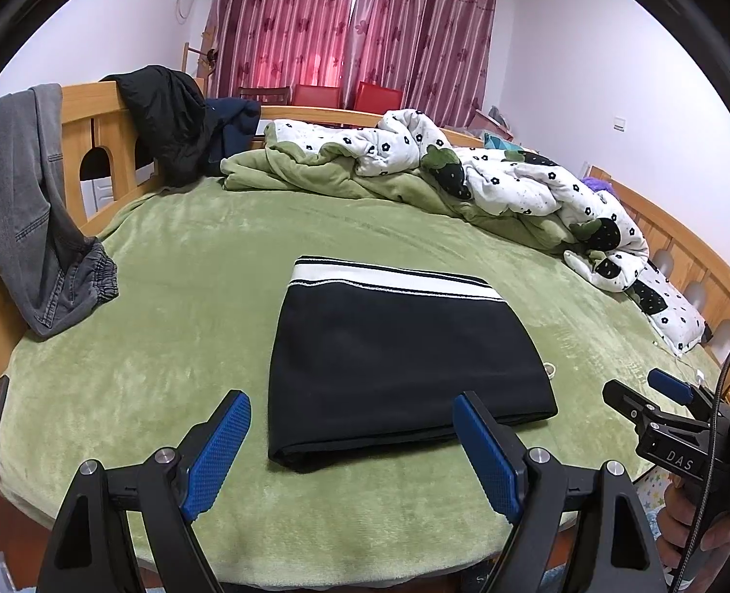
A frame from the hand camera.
(1) which is deeper pixel (444, 123) or pixel (578, 261)
Solution: pixel (444, 123)
(2) Of pixel (319, 302) and pixel (235, 265), which has the smaller depth?
Solution: pixel (319, 302)
(3) distance pixel (587, 229) and pixel (187, 426)
(Unit: cm)
Solution: 106.8 centimeters
(4) Say which is more distant from the camera: pixel (587, 229) or pixel (187, 426).
Solution: pixel (587, 229)
(5) From where this photo was taken, how far away is pixel (267, 333)? (Unit: cm)
Solution: 36.2 centimeters
